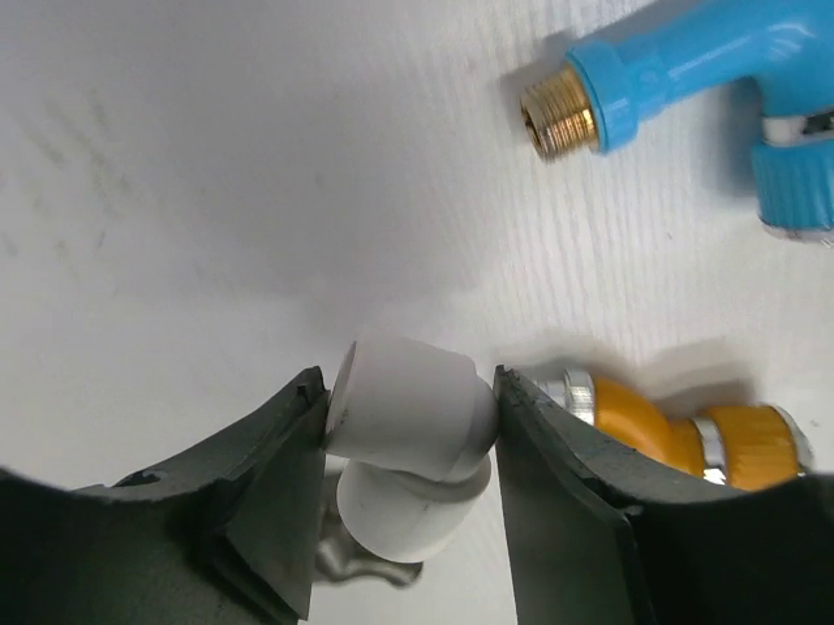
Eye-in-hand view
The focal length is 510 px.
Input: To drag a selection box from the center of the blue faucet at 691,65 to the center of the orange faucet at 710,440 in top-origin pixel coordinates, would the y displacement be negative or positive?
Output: positive
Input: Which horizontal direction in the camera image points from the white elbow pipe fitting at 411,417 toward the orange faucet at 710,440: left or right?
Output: right
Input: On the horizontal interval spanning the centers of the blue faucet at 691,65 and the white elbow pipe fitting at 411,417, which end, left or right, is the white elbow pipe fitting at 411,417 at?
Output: left
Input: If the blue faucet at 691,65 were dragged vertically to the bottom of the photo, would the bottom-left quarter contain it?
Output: no
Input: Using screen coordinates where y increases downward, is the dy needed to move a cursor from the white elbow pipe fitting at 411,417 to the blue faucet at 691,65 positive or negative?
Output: negative
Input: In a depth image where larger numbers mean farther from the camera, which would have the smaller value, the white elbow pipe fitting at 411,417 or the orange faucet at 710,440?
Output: the white elbow pipe fitting
